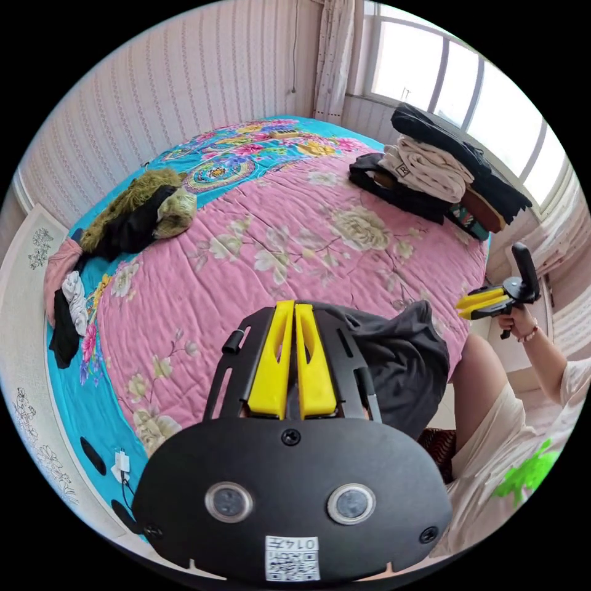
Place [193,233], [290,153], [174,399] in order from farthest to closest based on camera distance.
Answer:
1. [290,153]
2. [193,233]
3. [174,399]

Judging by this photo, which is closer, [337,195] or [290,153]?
[337,195]

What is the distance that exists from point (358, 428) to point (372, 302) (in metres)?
0.320

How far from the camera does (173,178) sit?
15.76 inches

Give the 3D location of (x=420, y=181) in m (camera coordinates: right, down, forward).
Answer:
(0.384, -0.371, 0.376)

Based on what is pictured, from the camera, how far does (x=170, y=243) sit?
382mm

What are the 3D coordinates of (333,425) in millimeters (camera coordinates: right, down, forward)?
(12, 42, 49)

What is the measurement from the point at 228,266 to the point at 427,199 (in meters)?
0.648

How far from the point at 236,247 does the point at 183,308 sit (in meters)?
0.177

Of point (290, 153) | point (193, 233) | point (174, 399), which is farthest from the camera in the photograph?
point (290, 153)

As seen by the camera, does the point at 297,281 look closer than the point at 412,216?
Yes

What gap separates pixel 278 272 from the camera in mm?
352

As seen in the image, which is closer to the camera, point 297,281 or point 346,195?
point 297,281

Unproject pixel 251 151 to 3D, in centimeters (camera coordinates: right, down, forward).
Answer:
(-21.3, -69.7, 61.0)

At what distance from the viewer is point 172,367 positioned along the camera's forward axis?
0.862 ft

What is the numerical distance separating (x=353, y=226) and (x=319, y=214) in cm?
9.7

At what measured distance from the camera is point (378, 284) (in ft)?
1.163

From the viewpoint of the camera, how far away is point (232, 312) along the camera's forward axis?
31.1cm

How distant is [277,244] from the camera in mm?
385

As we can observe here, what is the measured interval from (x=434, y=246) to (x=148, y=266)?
0.812 m

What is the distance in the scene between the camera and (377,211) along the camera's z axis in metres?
0.452

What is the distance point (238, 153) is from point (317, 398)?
0.939m

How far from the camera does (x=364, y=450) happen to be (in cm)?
4.0
